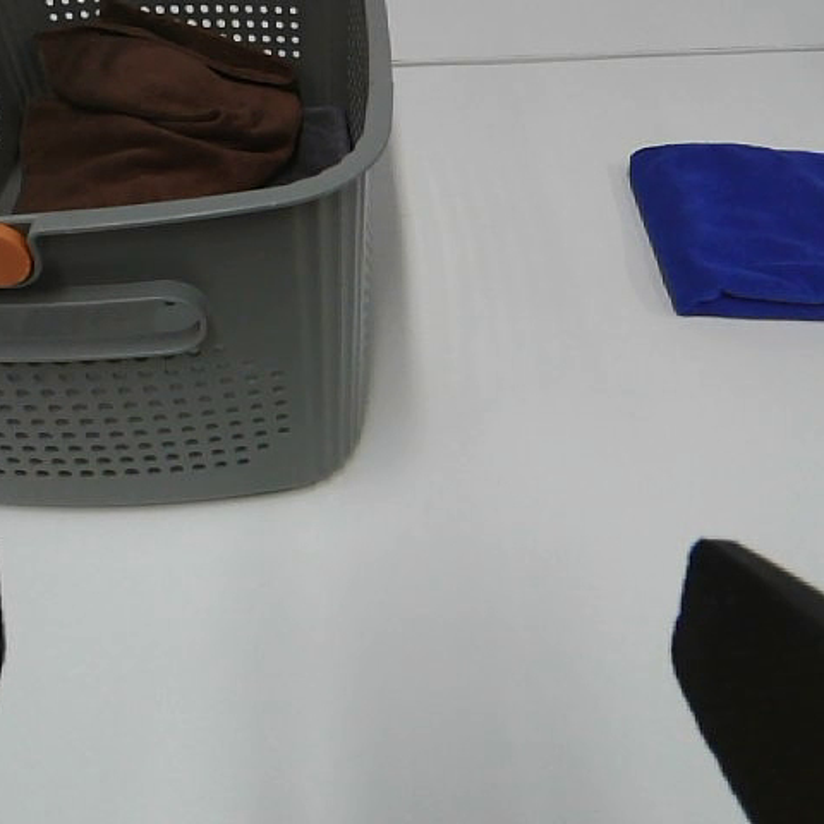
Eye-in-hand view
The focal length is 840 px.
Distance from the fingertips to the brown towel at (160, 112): 43 cm.
